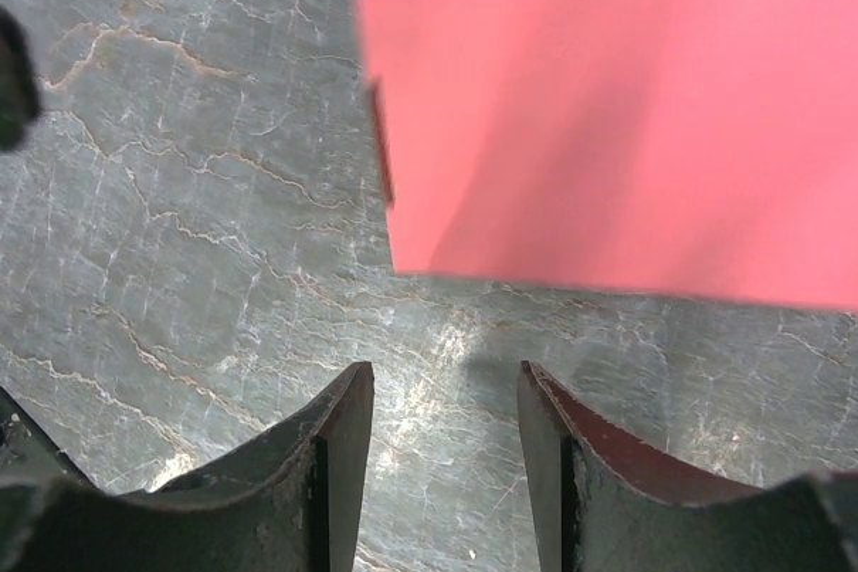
The gap from the gripper tips to the red sheet at pixel (657, 131) is around 81 millimetres.
